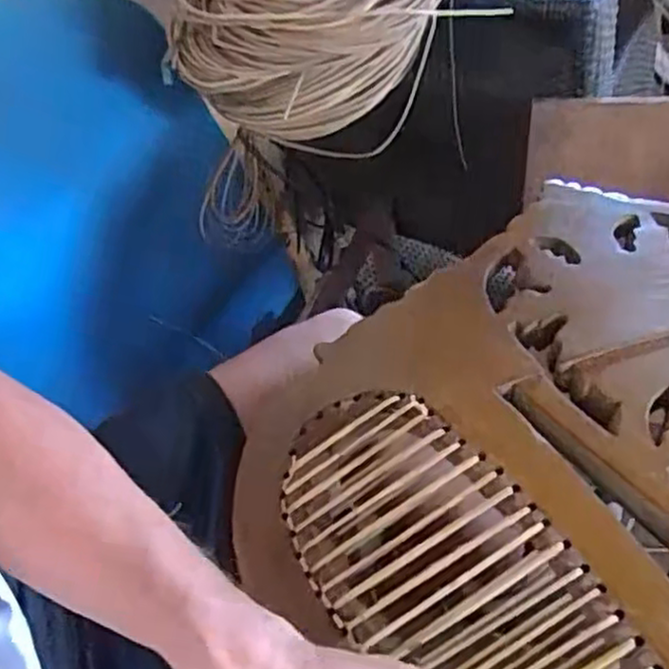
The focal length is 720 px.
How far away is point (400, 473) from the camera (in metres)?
0.47

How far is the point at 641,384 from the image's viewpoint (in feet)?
1.50

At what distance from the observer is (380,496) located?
1.526 ft

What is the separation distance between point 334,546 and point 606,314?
0.24 meters

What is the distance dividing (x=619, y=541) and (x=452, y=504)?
0.10 m

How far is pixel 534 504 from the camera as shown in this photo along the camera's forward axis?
1.383 feet

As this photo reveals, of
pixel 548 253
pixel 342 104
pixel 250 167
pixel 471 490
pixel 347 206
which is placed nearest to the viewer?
pixel 471 490

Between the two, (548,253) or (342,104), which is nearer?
(548,253)

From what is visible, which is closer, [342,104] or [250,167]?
[342,104]

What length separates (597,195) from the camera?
0.56m

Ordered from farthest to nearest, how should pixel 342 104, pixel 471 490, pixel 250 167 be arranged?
pixel 250 167
pixel 342 104
pixel 471 490

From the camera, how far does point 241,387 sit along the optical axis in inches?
23.76

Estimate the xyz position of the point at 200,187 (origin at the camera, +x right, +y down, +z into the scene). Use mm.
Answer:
(-193, -214, 1034)

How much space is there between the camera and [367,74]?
29.41 inches

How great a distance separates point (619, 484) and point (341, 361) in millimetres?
208

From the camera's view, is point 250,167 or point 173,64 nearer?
point 173,64

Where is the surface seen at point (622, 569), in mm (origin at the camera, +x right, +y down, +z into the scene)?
(155, 126, 387)

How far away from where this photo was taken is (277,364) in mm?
617

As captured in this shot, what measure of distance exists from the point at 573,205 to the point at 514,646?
334 mm

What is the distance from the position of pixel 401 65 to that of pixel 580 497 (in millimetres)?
559

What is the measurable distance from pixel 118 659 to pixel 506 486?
0.945ft

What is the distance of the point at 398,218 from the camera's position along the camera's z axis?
1186mm

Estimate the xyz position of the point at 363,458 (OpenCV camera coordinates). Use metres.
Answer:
(0.020, 0.083, 0.485)
